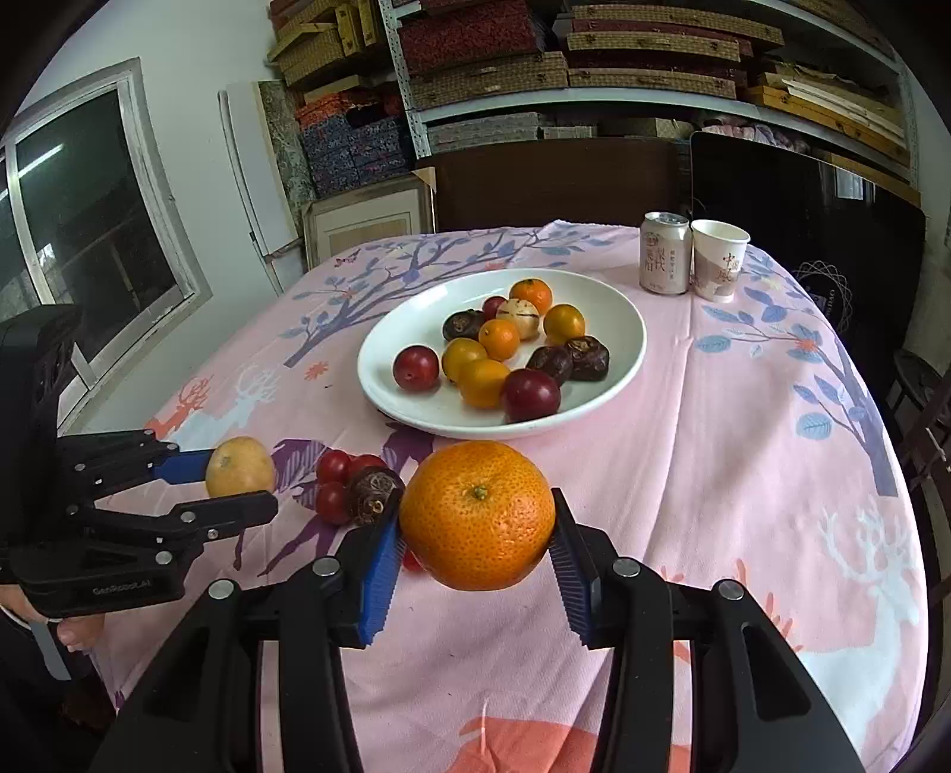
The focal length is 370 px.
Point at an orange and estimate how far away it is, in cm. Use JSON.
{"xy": [476, 508], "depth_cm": 9.5}
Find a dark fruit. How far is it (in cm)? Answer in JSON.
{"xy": [529, 393], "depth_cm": 23.5}
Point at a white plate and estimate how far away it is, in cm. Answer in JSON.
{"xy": [612, 317], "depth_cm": 32.4}
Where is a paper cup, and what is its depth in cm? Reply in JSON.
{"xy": [718, 242], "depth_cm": 29.8}
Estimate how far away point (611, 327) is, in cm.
32.0
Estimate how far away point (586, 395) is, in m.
0.272
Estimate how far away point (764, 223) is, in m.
0.719
